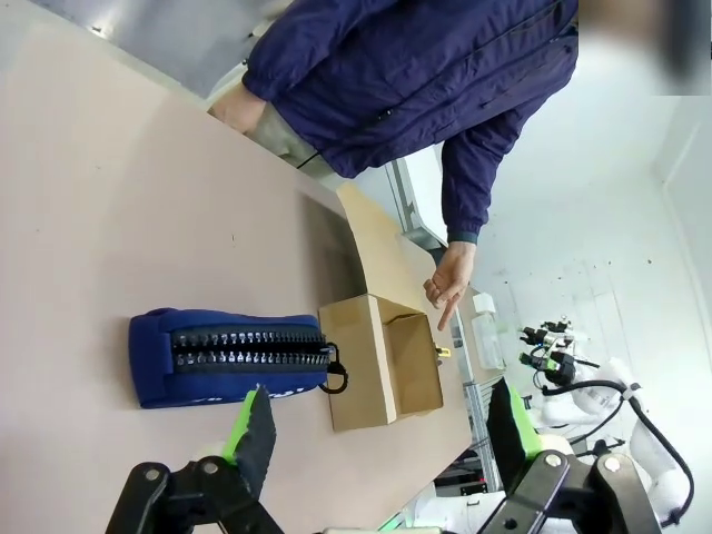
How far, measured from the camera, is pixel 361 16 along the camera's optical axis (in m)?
0.487

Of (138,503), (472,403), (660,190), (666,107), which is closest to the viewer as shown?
(138,503)

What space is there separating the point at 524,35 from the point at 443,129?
9.19 inches

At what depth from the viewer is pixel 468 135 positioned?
79.4cm

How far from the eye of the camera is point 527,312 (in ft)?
10.550

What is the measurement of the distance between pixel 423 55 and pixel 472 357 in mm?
1740

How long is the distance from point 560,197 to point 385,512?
10.801 feet

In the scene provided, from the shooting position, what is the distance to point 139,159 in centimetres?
37.2

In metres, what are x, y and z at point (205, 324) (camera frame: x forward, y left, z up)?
(0.298, 0.118, -0.040)

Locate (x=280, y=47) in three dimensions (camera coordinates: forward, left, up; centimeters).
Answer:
(48.3, 10.3, 30.6)

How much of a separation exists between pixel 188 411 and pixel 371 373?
25.9 centimetres

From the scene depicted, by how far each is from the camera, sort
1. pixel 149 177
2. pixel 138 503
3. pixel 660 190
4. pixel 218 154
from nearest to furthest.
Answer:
pixel 138 503 < pixel 149 177 < pixel 218 154 < pixel 660 190

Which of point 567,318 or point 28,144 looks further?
point 567,318

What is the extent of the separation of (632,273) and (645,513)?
3.547 m

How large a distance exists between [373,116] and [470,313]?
70.21 inches

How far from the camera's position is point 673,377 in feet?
8.001

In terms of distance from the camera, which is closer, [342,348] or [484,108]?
[342,348]

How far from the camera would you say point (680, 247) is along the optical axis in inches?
102.96

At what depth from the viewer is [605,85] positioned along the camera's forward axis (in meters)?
2.079

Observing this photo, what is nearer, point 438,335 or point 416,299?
point 416,299

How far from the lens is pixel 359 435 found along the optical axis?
59.5cm

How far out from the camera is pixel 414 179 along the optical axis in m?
1.368

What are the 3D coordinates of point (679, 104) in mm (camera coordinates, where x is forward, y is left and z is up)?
(2161, -2460, 1290)
